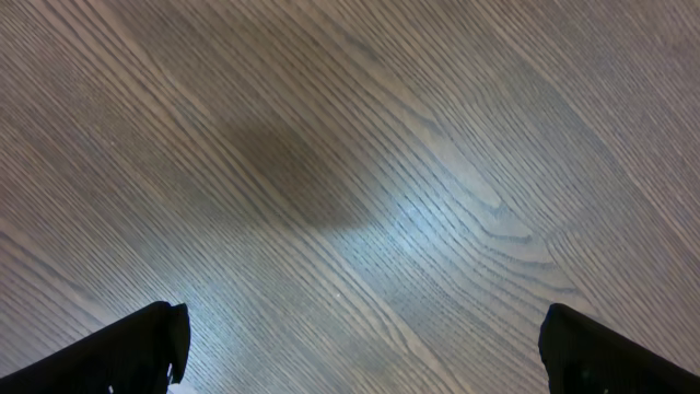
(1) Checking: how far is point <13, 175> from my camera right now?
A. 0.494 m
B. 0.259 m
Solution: B.
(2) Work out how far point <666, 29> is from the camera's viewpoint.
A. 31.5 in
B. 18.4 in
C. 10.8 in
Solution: C.
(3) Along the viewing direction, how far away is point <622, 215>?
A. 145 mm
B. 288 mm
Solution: B.
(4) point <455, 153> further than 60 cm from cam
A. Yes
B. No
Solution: B.
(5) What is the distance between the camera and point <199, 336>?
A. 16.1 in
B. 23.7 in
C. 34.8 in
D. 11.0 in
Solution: D.
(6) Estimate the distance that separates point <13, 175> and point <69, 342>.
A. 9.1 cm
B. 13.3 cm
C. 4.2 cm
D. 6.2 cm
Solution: B.
